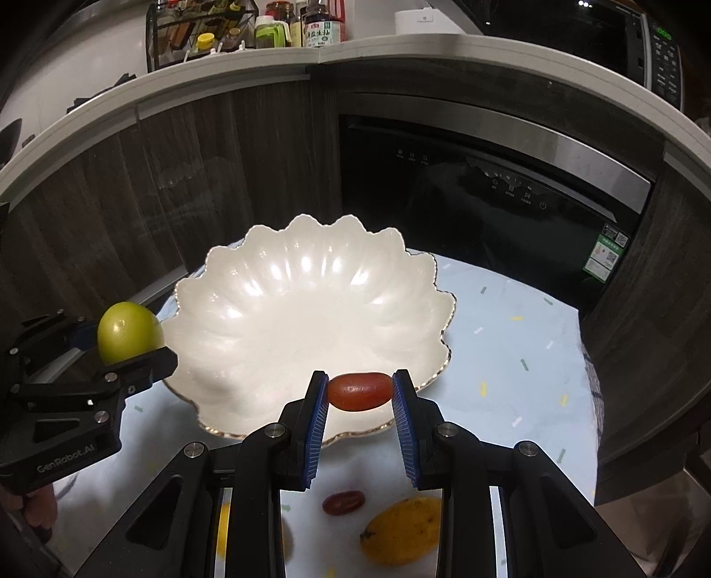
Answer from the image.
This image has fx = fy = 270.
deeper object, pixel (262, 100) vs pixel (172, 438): pixel (262, 100)
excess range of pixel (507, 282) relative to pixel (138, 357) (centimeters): 23.6
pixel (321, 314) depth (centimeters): 30.6
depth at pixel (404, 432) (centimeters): 8.4
